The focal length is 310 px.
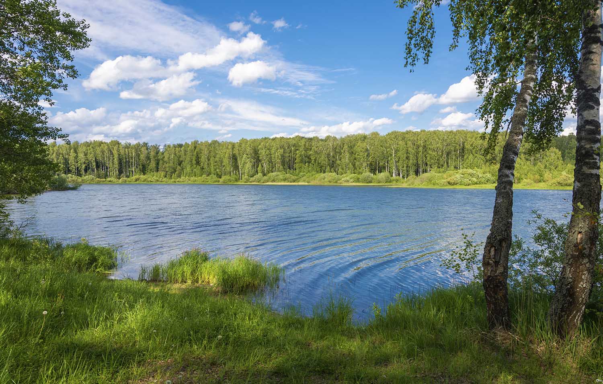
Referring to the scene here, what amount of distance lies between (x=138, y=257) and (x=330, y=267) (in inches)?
358

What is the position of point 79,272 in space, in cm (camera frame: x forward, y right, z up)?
(937, -676, -246)

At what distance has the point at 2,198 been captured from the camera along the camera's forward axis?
11.5 metres

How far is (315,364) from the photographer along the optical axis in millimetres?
4461

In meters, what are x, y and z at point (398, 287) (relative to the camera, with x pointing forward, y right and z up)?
(10.79, 3.39, -3.35)

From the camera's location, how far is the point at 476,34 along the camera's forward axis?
6.12 metres

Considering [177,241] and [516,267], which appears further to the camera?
[177,241]

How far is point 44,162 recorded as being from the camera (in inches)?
457

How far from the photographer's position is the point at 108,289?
691cm

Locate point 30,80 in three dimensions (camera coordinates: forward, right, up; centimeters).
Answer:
(1062, -934, 385)

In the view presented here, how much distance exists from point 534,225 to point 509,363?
22937mm

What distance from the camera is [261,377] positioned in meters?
3.99

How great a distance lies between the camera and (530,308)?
18.2ft

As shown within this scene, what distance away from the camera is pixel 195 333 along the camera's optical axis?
198 inches

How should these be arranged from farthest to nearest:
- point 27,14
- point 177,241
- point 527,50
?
point 177,241 → point 27,14 → point 527,50

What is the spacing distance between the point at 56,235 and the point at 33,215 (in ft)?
40.7

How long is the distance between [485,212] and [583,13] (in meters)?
33.3

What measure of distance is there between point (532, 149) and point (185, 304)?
8.97 m

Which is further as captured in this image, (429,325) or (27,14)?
(27,14)

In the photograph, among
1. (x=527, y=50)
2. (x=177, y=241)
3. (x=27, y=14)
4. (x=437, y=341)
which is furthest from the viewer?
(x=177, y=241)

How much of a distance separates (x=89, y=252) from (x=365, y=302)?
36.9ft

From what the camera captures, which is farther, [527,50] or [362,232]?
[362,232]

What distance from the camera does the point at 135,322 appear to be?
494 cm
